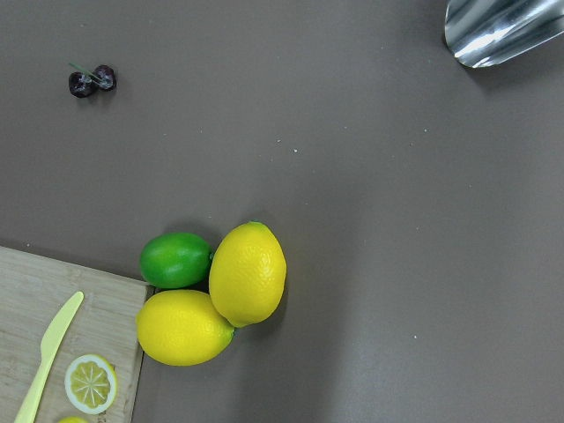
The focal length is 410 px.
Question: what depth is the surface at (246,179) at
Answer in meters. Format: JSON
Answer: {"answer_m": 0.404}

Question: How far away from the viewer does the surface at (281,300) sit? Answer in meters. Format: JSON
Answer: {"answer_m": 0.388}

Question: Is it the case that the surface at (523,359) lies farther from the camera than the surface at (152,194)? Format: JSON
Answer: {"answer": false}

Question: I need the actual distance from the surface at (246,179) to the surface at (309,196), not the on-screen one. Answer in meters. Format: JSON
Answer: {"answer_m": 0.066}

